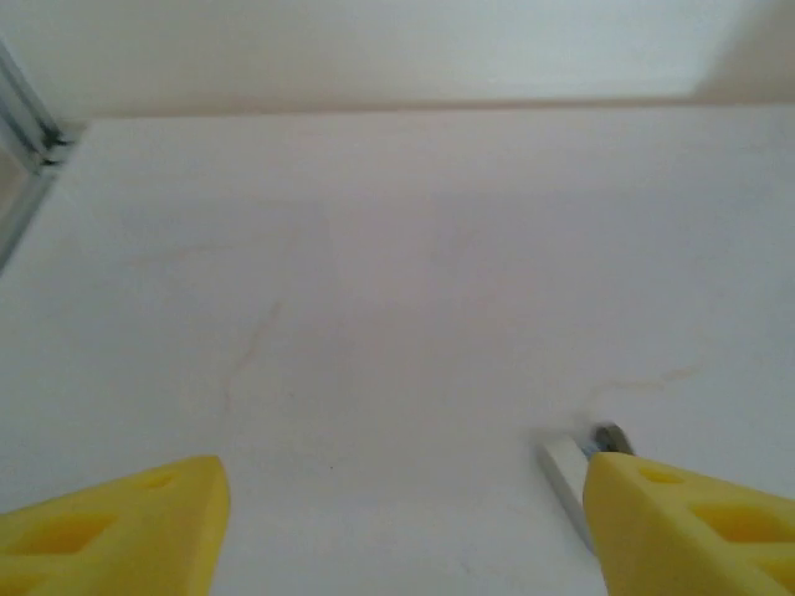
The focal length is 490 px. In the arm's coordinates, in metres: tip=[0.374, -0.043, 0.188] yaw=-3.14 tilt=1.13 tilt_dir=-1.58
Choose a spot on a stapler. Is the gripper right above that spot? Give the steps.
Stapler: at (574, 469)
Going straight down, the gripper lands: below the picture
Error right in the picture ≈ 0.092 m
Error up in the picture ≈ 0.059 m
Picture right, in the arm's axes = (cos(yaw), sin(yaw)) = (cos(-3.14), sin(-3.14)) = (-1.000, -0.002)
Picture up, in the arm's axes = (-sin(yaw), cos(yaw)) = (0.002, -1.000)
Move = error right × picture right + error up × picture up = 0.092 × (-1.000, -0.002) + 0.059 × (0.002, -1.000) = (-0.092, -0.059) m
Goal = tip + move = (0.374, -0.043) + (-0.092, -0.059) = (0.282, -0.102) m
Length of the move = √((-0.092)² + (-0.059)²) = 0.109 m
Lined up (within 0.02 m)? 0.109 ≥ 0.02, so no
